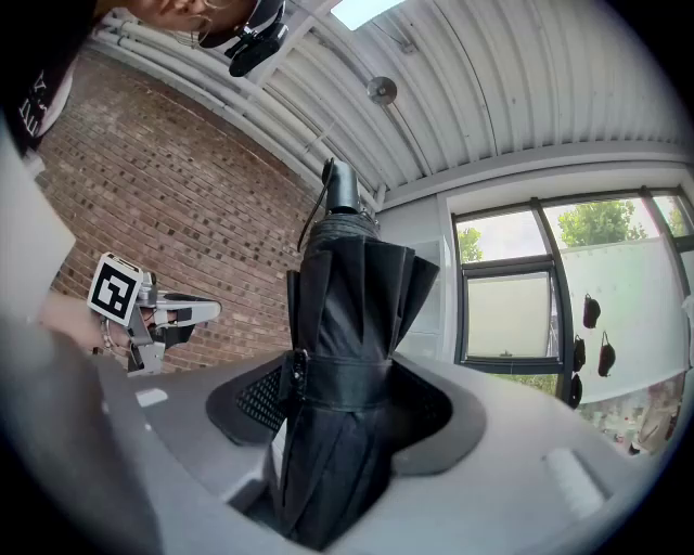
<question>From the camera's point of view, which is nearer: the point at <325, 128> or the point at <228, 314>?</question>
<answer>the point at <228, 314></answer>
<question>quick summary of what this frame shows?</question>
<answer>A wrist-mounted fisheye view of a folded black umbrella between gripper jaws, in a room with a brick wall, large windows and a white ribbed ceiling.</answer>
<question>Estimate depth: the point at <252, 289>. I need it in cm.</question>
<answer>About 109.7 centimeters from the camera.</answer>
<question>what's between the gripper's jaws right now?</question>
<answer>A folded black umbrella</answer>
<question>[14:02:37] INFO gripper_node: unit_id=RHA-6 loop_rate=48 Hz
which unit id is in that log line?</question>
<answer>The unit id is RHA-6.</answer>
<question>At what distance from the camera does the folded black umbrella at <349, 315> appear, in cm?</question>
<answer>8.8 centimeters from the camera.</answer>
<question>If I drew a straight line from the folded black umbrella at <349, 315> to the point at <484, 250>, how long would it be, in cm?</question>
<answer>About 173.6 centimeters, straight-line.</answer>
